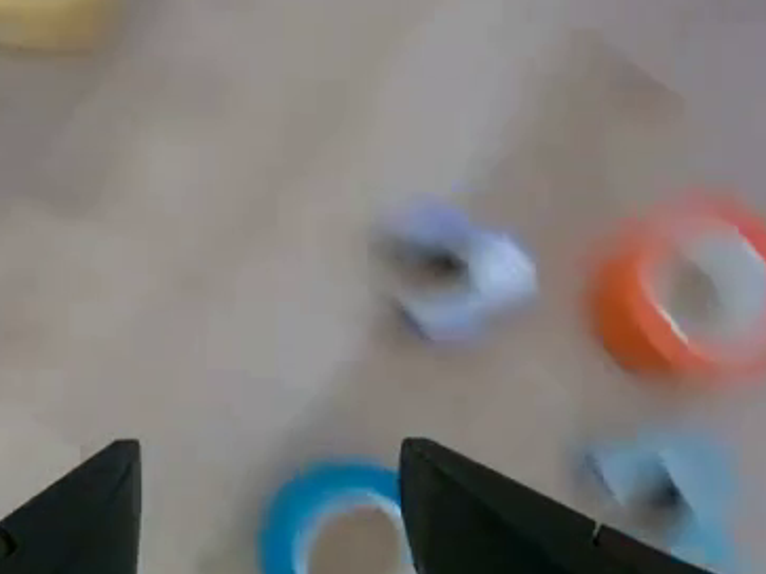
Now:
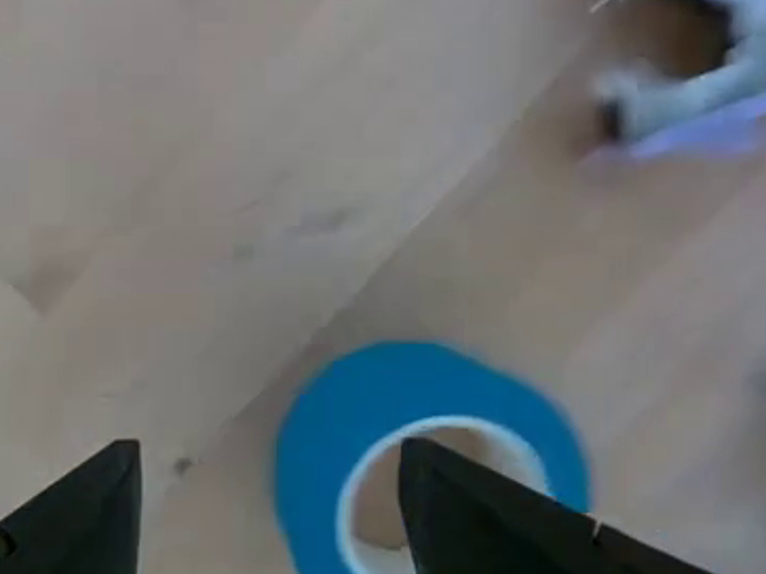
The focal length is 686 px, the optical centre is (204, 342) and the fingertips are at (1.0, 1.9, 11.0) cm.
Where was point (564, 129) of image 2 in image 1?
[390, 329]
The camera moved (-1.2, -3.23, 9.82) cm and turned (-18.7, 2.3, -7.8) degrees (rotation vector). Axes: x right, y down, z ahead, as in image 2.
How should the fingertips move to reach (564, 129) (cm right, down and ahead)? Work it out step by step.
Same point in image 1: (390, 329)
Lens distortion: small
Without the rotation = (390, 329) rotated by (18.7, -2.3, 7.8) degrees = (386, 123)
Shift in x = 386 - 564 = -178 px
Pixels from centre = 386 - 204 = 182 px
Depth = (focal length * move right - pixels from centre * move ahead) / shift = (686 * (-1.2) - 182 * 9.82) / (-178) = (-823.2 - 1787.24) / (-178) = -2610.44 / (-178) = 14.7 cm
Right of the camera = (x - centre x) * depth / focal length = (564 - 204) * 14.7 / 686 = 7.7 cm
Down from the camera = (y - centre y) * depth / focal length = (129 - 342) * 14.7 / 686 = -4.6 cm
Offset = (right, down, depth) - fingertips = (7.7, -4.6, 14.7) - (1.0, 1.9, 11.0) = (6.7, -6.5, 3.7) cm
Between the fingers? no
